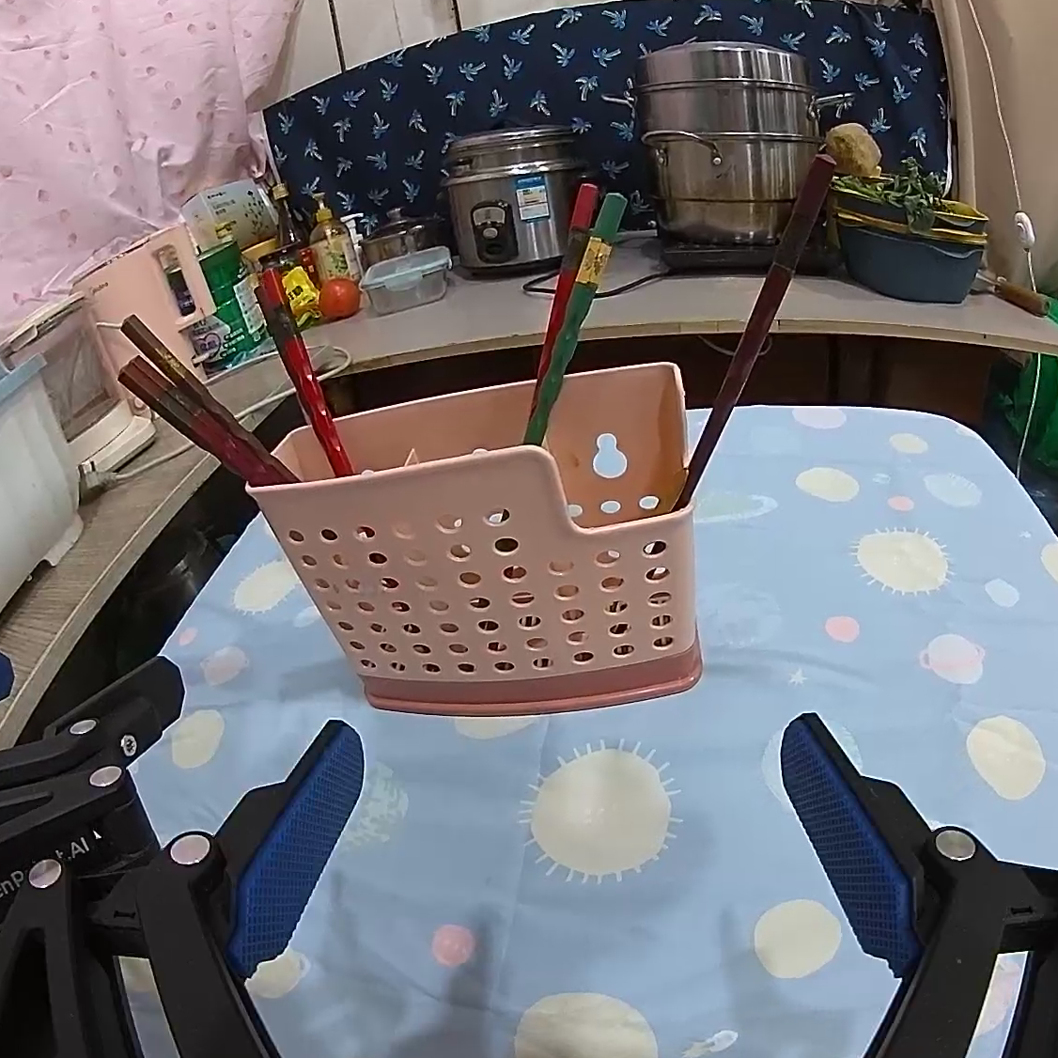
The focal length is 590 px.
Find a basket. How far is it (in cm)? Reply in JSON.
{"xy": [494, 579], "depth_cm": 23.7}
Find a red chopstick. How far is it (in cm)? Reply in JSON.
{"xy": [280, 319], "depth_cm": 23.0}
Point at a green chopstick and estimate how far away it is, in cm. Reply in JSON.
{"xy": [599, 248], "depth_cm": 20.0}
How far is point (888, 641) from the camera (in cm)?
28.2
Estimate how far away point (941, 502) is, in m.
0.36
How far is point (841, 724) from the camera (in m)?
0.25
